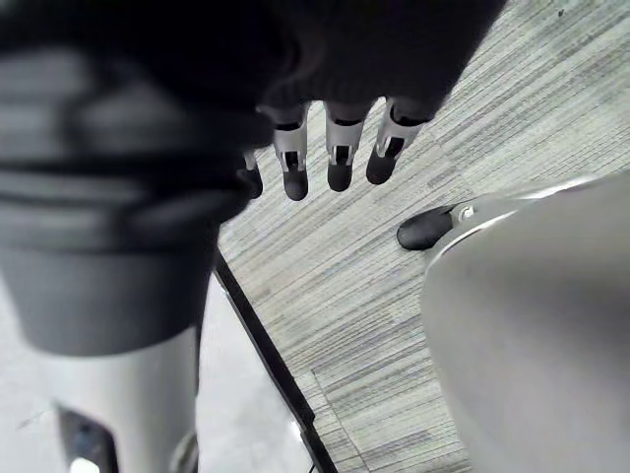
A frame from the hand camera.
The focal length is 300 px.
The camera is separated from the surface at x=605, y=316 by 0.100 m.
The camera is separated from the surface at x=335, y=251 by 0.615 m.
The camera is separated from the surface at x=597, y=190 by 0.147 m.
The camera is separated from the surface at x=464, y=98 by 0.527 m.
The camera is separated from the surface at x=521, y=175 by 0.507 m.
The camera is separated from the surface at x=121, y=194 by 0.066 m.
